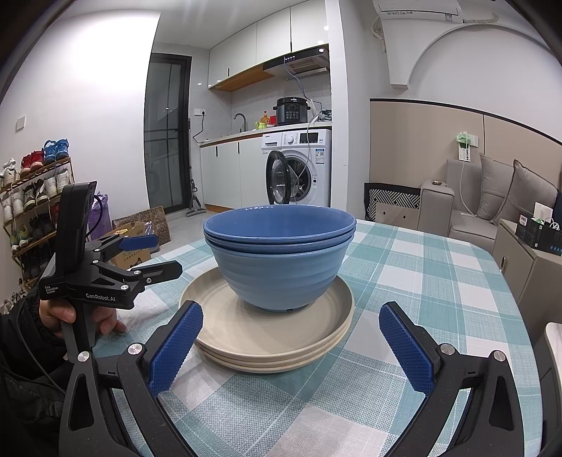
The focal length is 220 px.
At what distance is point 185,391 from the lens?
5.78 inches

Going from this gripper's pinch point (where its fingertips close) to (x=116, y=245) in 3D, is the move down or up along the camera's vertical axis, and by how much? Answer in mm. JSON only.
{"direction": "up", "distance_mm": 34}

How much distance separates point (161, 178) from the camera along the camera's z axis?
2145 mm

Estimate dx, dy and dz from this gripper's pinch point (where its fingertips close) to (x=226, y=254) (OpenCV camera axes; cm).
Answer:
(-5.7, -2.7, 5.0)

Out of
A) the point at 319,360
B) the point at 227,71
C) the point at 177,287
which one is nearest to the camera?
the point at 319,360

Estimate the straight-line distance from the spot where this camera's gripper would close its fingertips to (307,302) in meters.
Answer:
0.09

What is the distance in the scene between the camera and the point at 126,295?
0.13m

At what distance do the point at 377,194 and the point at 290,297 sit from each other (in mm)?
1834

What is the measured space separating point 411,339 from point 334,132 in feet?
4.98

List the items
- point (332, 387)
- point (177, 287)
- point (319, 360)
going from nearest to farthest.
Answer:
point (332, 387), point (319, 360), point (177, 287)

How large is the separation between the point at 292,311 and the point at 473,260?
44.2 cm

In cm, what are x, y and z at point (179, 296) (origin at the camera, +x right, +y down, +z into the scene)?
(-17.0, 8.1, 28.9)

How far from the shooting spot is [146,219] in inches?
58.31

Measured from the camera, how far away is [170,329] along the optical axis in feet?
0.26

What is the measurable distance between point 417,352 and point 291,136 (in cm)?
167.5

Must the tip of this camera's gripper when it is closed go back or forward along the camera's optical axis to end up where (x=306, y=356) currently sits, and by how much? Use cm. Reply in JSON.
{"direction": "forward", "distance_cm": 2.8}

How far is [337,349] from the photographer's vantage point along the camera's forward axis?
0.20m

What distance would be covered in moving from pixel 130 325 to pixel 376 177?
6.501 feet

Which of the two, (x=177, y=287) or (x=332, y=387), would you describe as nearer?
(x=332, y=387)

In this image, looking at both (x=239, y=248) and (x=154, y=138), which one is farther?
(x=154, y=138)

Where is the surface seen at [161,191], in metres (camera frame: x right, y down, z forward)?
(-1.552, -0.620, 2.196)

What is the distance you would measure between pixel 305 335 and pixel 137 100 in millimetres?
2018

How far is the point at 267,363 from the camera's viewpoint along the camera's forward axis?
149 millimetres

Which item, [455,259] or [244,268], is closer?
[244,268]

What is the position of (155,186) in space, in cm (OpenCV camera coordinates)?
(-160.0, -66.9, 212.0)

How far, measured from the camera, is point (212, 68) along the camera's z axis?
2.02 m

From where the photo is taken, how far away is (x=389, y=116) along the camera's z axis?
4.880 feet
